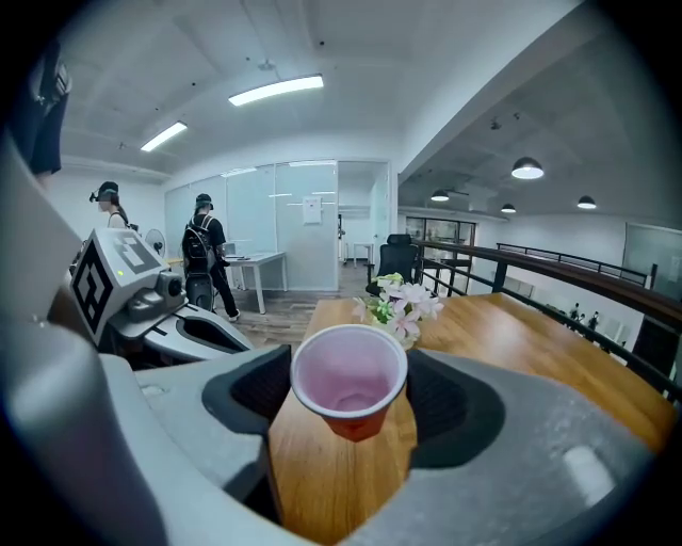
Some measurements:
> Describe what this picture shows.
A gripper holds a small cup above a wooden table with flowers on it, in a bright office where people wearing caps and backpacks stand in the background.
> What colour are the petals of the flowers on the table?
Pale pink and white
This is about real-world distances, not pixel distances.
> Can you estimate how far the spot at 338,346 is from the spot at 287,221? Say it as you would aloud.
three thousand thirty-seven millimetres
> So how far is the cup seen at 350,386 from the spot at 222,337? Say it as you would aloud.
one hundred forty-one millimetres
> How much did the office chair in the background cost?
The photo can't tell us what the chair cost.
> What's farther from the viewpoint: the cup seen at 350,386 or the spot at 223,343?
the spot at 223,343
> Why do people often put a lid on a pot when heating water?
A lid keeps the heat in, so the water boils faster.
